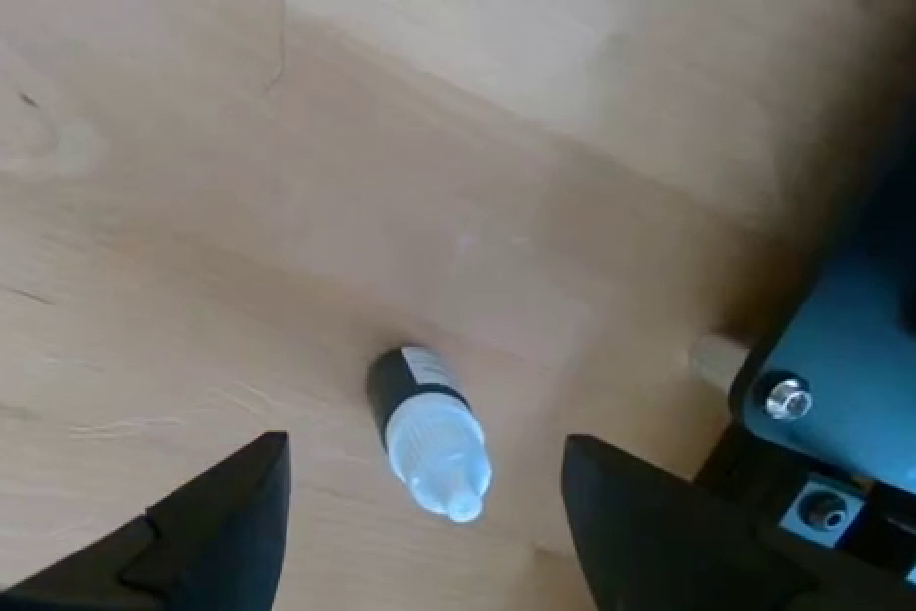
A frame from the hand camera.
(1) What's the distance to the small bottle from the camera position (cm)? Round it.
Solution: 12 cm.
